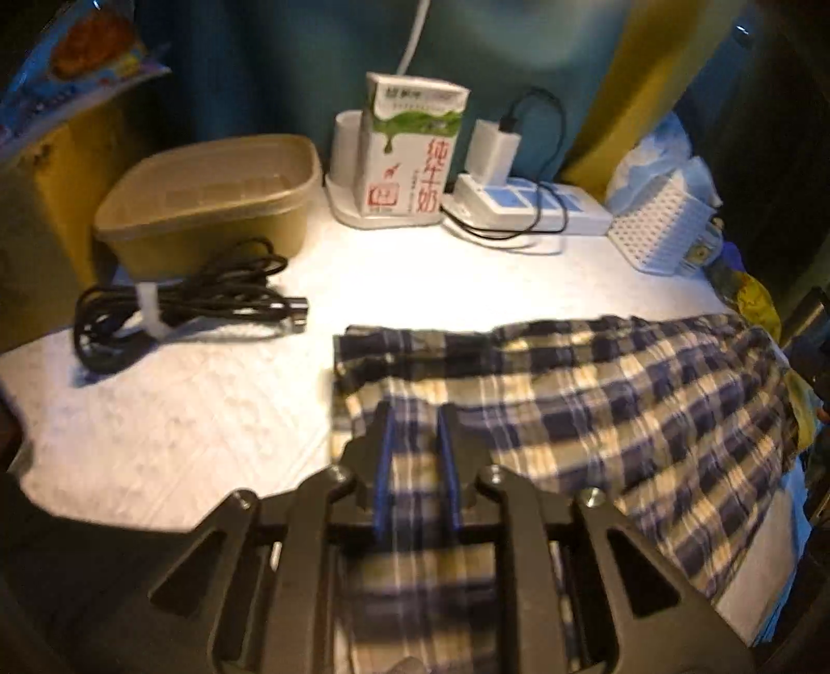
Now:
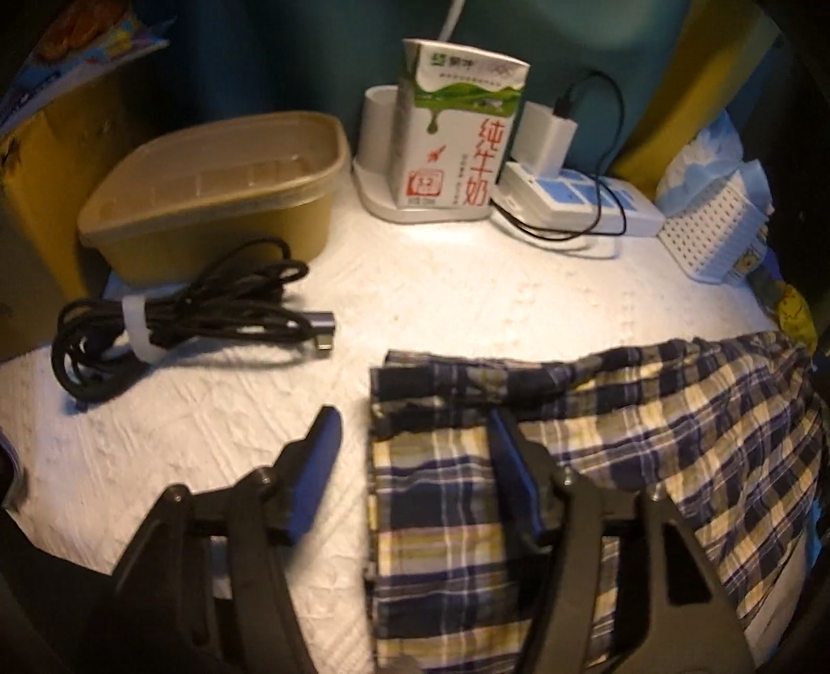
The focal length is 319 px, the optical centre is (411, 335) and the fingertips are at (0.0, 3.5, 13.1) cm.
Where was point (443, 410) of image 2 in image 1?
[395, 365]
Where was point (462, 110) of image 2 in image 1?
[412, 133]
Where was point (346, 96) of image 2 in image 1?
[319, 120]
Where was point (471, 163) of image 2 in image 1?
[421, 176]
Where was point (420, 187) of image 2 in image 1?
[379, 198]
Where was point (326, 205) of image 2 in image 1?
[303, 214]
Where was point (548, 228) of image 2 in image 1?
[492, 229]
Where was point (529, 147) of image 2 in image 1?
[478, 160]
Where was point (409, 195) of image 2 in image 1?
[370, 205]
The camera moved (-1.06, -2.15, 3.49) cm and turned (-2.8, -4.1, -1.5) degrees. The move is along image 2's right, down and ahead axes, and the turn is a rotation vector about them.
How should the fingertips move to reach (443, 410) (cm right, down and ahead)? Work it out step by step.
Same point in image 1: (395, 365)
Lens distortion: small
Without the rotation = (395, 365) rotated by (2.8, 4.1, 1.5) degrees = (417, 349)
Shift in y = 349 - 410 = -61 px
Pixels from centre = 349 - 335 = 14 px
Depth = (focal length * move down - pixels from centre * move ahead) / shift = (319 * (-2.15) - 14 * 3.49) / (-61) = (-685.85 - 48.86) / (-61) = -734.71 / (-61) = 12.0 cm
Right of the camera = (x - centre x) * depth / focal length = (443 - 411) * 12.0 / 319 = 1.2 cm
Down from the camera = (y - centre y) * depth / focal length = (410 - 335) * 12.0 / 319 = 2.8 cm
From the fingertips = (right, down, depth) - fingertips = (1.2, 2.8, 12.0) - (0.0, 3.5, 13.1) = (1.2, -0.7, -1.1) cm
Between the fingers? yes
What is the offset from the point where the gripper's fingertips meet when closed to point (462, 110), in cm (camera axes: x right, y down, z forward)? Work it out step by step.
Same point in image 1: (412, 133)
Lens distortion: too large to triangulate
Depth: about 14.3 cm
Right of the camera: about 2.8 cm
Down from the camera: about -12.5 cm
From the fingertips = (right, down, depth) - fingertips = (2.8, -12.5, 14.3) - (0.0, 3.5, 13.1) = (2.8, -16.0, 1.2) cm
Between the fingers? no
